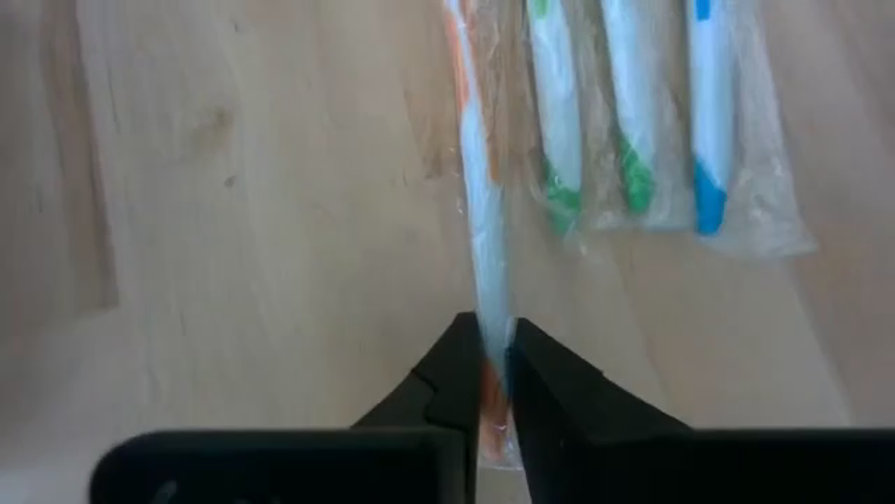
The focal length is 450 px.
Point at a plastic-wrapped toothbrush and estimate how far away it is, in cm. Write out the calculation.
Pixel: (548, 23)
Edges: (540, 118), (579, 114)
Size in pixels = sqrt((579 - 540)^2 + (118 - 114)^2) = 39 px
Real size: about 1.1 cm
Distance = focal length * real size / size in pixels = 450 * 1.1 / 39 = 12.7 cm
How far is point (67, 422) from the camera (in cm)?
11.4
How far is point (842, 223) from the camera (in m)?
0.130
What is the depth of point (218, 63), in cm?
13.3
